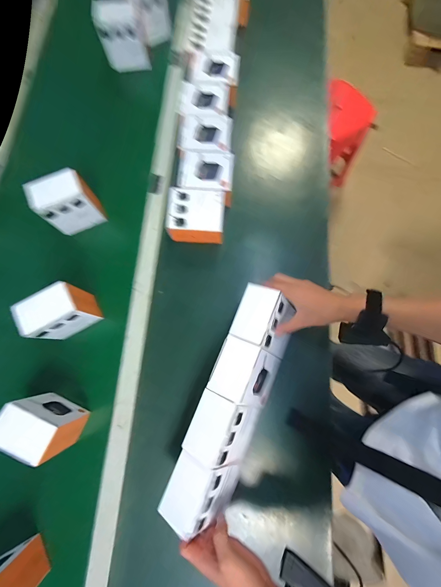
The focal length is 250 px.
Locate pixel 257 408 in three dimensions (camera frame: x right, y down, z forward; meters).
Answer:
(0.069, 0.212, 0.468)

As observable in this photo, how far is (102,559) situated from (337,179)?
168.5 cm

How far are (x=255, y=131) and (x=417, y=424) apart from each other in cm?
69.5

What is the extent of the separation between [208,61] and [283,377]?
773mm

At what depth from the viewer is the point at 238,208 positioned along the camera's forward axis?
1.996 ft

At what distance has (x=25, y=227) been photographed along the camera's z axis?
0.529 meters

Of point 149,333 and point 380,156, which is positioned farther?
point 380,156

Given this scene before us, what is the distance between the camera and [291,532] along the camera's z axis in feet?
1.535

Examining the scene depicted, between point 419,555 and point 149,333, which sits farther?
point 149,333

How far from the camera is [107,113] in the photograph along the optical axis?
0.893 meters

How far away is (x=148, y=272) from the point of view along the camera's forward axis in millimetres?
578

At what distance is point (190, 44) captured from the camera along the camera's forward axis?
2.044 ft

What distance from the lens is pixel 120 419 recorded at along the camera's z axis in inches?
20.20

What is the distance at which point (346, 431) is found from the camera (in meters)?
0.494

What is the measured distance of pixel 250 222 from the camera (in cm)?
61.8

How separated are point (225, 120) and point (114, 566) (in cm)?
93.9

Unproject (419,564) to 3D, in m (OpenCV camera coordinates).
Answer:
(0.228, 0.311, 0.291)

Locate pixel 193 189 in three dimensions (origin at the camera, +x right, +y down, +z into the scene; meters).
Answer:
(-0.058, -0.226, 0.549)

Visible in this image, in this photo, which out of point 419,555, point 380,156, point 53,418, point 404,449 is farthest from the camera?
point 380,156

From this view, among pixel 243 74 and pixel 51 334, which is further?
pixel 243 74

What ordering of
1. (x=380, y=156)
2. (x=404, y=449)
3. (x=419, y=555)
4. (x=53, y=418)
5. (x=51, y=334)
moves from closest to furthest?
(x=419, y=555) → (x=404, y=449) → (x=53, y=418) → (x=51, y=334) → (x=380, y=156)

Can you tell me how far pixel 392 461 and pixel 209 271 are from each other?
0.476 meters

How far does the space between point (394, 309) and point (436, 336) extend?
0.061m
